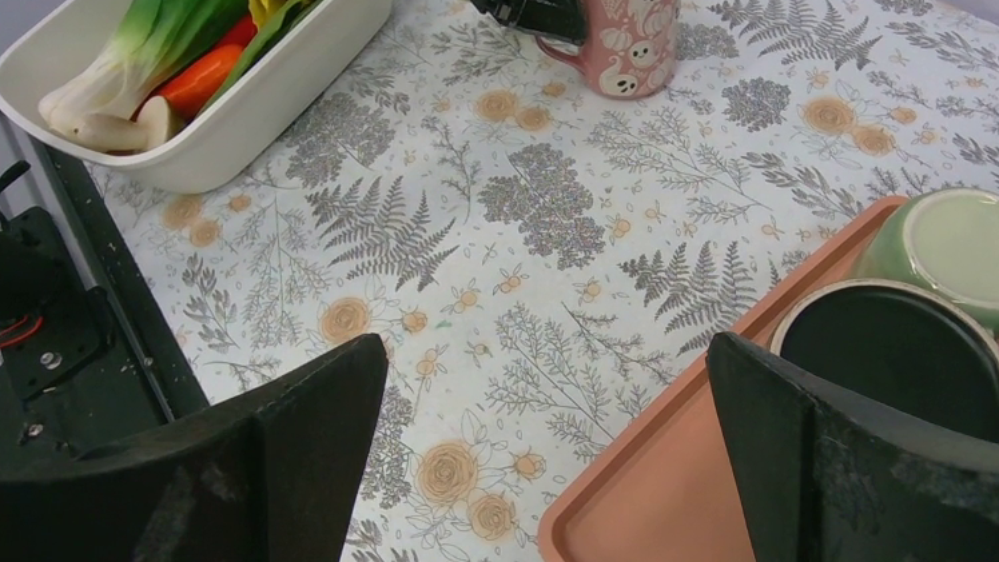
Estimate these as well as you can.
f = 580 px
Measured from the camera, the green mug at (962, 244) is 29.6 cm away.
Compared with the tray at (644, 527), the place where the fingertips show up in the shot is higher.
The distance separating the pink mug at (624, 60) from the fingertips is 38.6 cm.
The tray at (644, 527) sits 23.3 cm from the gripper's fingertips.
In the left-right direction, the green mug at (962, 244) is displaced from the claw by 21.4 cm right.
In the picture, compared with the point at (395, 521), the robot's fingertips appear higher.
